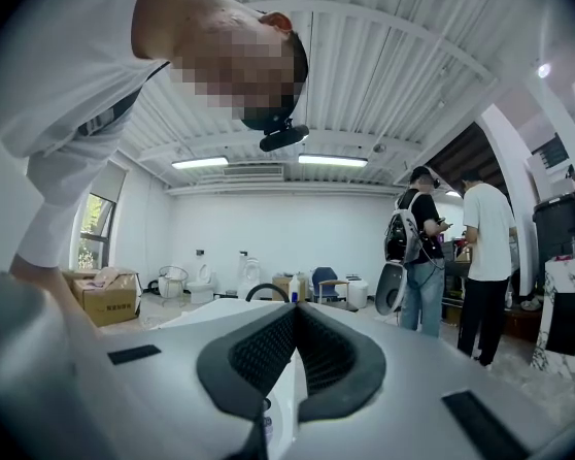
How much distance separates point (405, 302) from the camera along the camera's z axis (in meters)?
1.055

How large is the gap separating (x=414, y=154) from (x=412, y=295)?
8.265ft

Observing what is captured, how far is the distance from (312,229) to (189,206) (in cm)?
325.6

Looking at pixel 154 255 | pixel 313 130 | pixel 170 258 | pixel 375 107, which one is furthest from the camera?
pixel 170 258

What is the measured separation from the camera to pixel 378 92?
52.94 inches

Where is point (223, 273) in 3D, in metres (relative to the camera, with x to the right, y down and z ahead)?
(-1.505, 1.023, 3.463)

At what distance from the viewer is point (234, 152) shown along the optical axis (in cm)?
275.6

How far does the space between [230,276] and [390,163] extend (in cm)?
432.9

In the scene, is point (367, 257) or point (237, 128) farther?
point (367, 257)

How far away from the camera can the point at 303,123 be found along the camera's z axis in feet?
6.675

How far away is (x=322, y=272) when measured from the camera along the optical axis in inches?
104.53

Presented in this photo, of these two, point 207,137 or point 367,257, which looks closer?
point 207,137

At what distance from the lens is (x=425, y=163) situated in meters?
2.250

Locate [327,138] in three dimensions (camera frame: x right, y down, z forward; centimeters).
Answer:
(59.4, -139.7, 211.9)

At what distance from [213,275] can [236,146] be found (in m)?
2.757

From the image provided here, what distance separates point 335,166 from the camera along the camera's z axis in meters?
3.109

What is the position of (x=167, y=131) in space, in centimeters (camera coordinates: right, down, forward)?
(-207.9, -165.1, 203.5)

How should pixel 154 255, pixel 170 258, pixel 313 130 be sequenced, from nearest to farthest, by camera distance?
pixel 313 130 → pixel 154 255 → pixel 170 258

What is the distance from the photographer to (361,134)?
2.098 meters

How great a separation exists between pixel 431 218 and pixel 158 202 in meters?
4.993

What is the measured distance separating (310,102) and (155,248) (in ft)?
14.420

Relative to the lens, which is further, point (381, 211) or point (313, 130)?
point (381, 211)

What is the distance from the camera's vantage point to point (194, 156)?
2.578 meters
